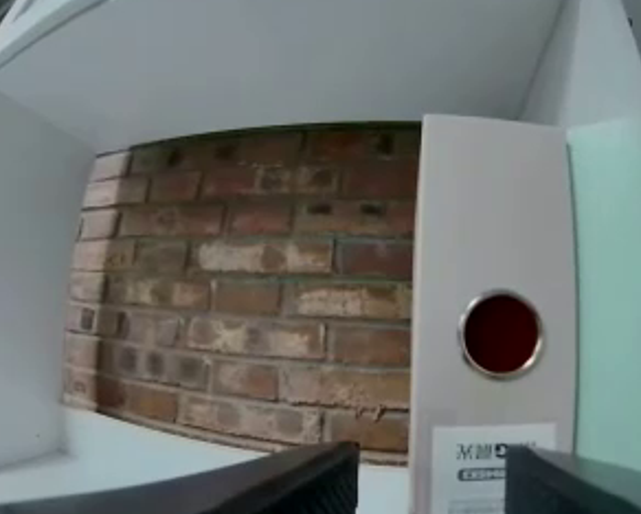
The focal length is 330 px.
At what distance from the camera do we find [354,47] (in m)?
0.304

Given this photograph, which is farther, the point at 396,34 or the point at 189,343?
the point at 189,343

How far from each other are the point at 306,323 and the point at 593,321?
361mm

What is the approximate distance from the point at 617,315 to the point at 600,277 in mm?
31

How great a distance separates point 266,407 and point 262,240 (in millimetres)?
237

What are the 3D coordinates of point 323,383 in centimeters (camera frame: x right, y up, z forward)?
(-0.1, -16.8, 43.3)

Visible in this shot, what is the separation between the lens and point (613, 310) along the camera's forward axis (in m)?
0.131

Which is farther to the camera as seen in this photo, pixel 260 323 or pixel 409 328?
pixel 260 323

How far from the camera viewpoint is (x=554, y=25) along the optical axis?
210 millimetres

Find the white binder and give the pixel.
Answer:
[488,249]

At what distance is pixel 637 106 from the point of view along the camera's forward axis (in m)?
0.112

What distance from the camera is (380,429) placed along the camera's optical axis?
0.395 m

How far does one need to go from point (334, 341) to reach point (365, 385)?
0.234 feet

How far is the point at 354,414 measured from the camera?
1.348 ft

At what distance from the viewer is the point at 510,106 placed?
32.8cm

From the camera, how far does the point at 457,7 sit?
23.1cm

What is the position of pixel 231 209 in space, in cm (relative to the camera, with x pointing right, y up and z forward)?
(-13.9, 7.3, 53.7)

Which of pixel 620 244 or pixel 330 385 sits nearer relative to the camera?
pixel 620 244
